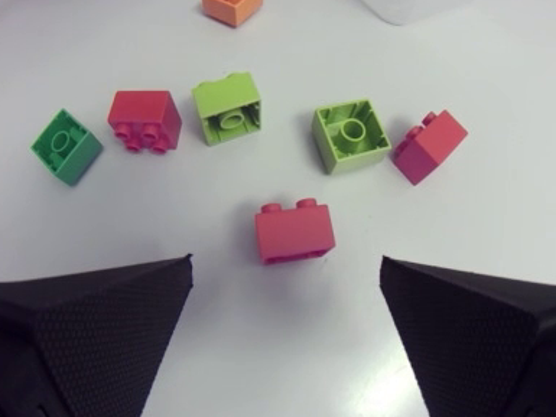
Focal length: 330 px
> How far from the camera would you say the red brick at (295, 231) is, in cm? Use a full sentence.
Seen from the camera, the red brick at (295, 231) lies at a depth of 13.6 cm.
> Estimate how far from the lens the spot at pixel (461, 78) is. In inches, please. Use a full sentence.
The z-distance from the camera to the spot at pixel (461, 78) is 8.0 in.
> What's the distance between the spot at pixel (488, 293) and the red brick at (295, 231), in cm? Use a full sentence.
As the crow flies, the spot at pixel (488, 293) to the red brick at (295, 231) is 9.0 cm.
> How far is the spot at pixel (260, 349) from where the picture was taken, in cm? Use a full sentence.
Relative to the camera, the spot at pixel (260, 349) sits at a depth of 15.1 cm.
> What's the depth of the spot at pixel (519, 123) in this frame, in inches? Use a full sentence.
From where the picture was taken, the spot at pixel (519, 123) is about 7.7 in away.
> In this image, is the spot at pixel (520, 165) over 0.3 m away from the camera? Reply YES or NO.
NO
